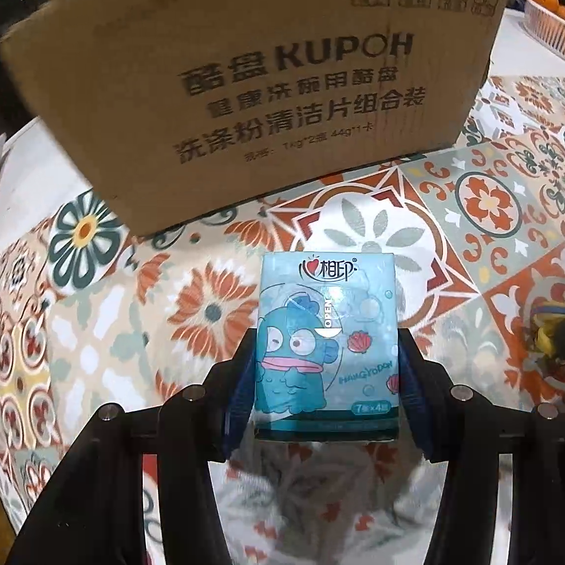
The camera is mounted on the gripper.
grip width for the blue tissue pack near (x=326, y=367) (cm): 4.9
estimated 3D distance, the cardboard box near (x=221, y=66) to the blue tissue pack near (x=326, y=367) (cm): 11.9
